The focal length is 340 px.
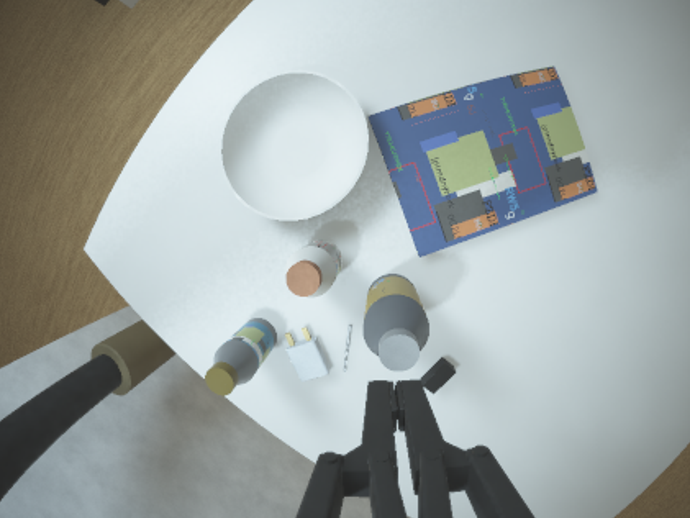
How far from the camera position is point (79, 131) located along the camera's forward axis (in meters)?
1.208

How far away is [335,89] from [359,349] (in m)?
0.295

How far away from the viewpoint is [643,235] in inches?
13.37

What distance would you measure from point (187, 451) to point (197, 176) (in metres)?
0.516

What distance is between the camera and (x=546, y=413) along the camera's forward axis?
393 mm

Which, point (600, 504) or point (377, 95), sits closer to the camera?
point (377, 95)

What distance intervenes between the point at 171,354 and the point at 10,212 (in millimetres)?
1879

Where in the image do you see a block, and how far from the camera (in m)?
(438, 376), 0.377 m

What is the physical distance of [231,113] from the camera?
0.330 meters

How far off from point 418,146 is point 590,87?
0.252m

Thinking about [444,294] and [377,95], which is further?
[444,294]

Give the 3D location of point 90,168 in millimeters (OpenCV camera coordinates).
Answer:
(-1156, -402, 1227)

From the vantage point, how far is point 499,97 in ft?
1.076

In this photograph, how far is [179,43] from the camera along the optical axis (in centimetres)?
110.4

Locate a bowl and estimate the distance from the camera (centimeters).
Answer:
(294, 145), 36.7 centimeters

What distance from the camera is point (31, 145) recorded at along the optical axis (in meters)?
1.251

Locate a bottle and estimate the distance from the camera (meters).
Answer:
[395, 322], 0.260 meters

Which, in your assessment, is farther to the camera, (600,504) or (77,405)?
(600,504)

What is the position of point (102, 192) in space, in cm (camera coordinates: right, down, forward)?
(-107.2, -28.5, 123.7)

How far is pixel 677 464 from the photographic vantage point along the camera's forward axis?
118.2cm

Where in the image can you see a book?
(482, 156)

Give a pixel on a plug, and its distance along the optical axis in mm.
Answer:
(307,356), 390 mm
